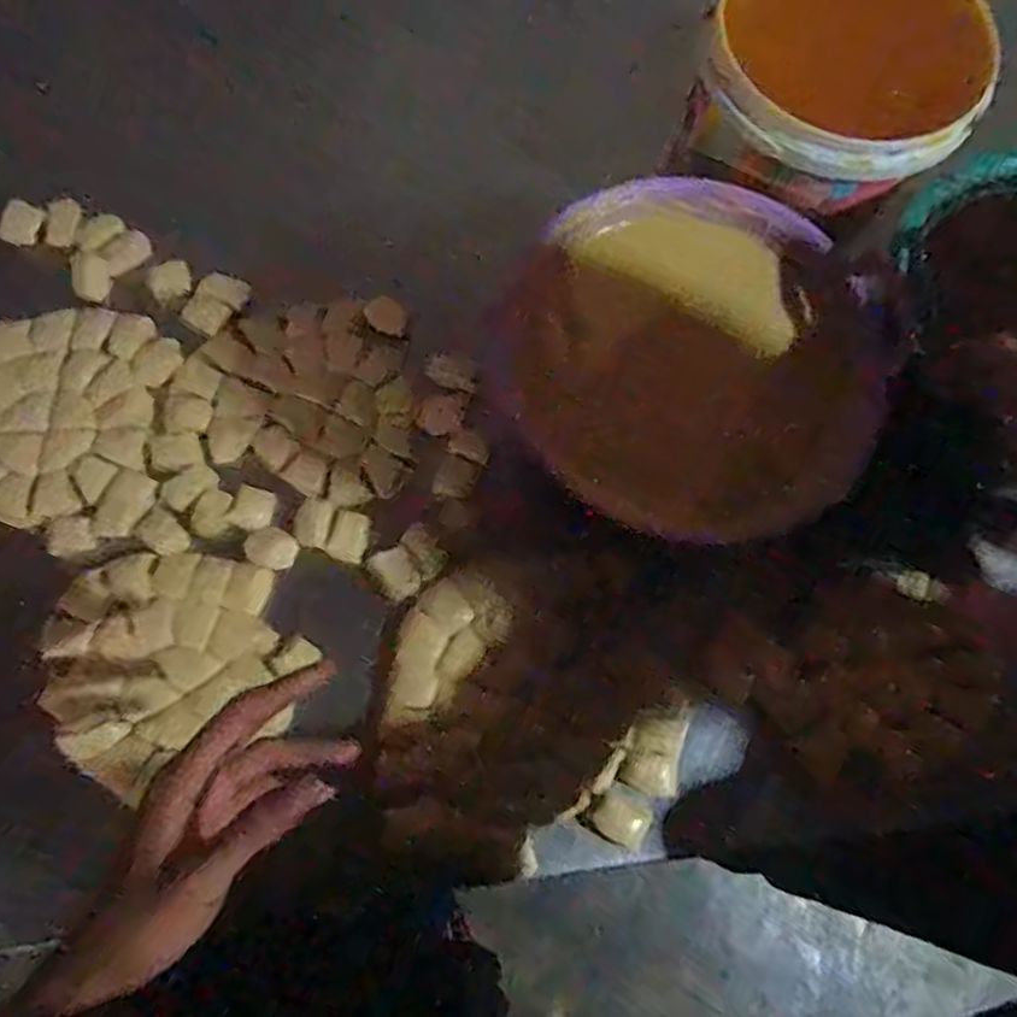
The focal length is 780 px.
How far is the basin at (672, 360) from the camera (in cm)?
63.2
